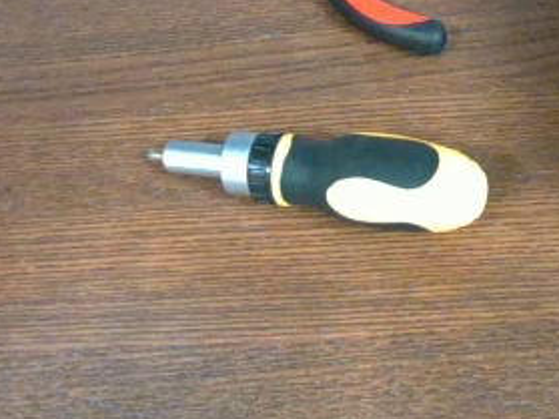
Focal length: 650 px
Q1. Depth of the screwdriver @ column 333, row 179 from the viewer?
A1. 202 millimeters

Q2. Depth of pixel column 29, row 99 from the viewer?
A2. 276 millimeters

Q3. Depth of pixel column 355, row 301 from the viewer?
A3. 208 millimeters

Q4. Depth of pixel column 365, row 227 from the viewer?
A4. 222 millimeters

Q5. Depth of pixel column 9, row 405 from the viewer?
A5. 208 millimeters

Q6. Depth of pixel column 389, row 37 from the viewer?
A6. 255 millimeters

